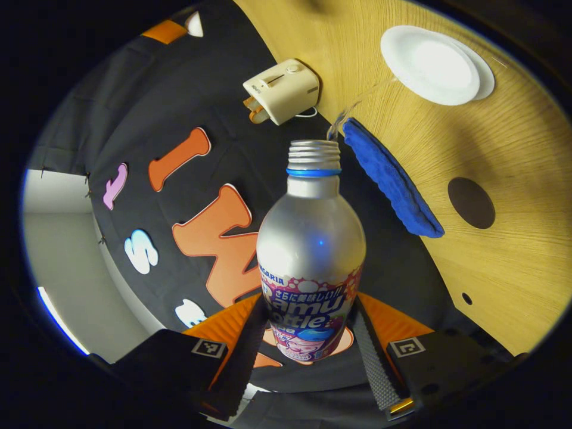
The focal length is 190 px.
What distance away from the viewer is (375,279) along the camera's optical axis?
538 mm

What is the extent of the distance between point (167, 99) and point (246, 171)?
49.8 cm

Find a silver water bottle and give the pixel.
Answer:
[311, 239]

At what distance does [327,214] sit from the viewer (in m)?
0.091

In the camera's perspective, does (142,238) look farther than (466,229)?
Yes

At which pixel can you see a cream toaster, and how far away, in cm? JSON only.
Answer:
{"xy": [284, 89], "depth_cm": 35.0}

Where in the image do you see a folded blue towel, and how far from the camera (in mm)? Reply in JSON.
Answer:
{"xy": [394, 181], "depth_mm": 349}

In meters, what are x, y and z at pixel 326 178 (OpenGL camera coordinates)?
(0.020, 0.020, -0.090)

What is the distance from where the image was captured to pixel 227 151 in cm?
63.2

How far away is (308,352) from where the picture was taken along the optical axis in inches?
4.42

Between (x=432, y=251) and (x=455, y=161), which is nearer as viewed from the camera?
(x=455, y=161)

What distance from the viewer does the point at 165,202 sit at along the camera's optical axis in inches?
26.60

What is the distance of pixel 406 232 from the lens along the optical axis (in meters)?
0.520

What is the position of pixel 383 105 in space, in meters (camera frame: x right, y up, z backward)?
(0.160, 0.215, -0.244)

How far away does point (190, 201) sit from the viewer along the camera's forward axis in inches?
25.33

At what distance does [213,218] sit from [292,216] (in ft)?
1.909

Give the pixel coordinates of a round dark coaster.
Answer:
(471,203)

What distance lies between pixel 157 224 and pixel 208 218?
0.992ft

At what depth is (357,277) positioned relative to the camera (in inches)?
3.85

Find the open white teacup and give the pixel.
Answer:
(394,50)

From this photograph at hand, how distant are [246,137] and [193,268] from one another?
1.888ft

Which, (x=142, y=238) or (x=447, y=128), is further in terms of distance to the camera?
(x=142, y=238)
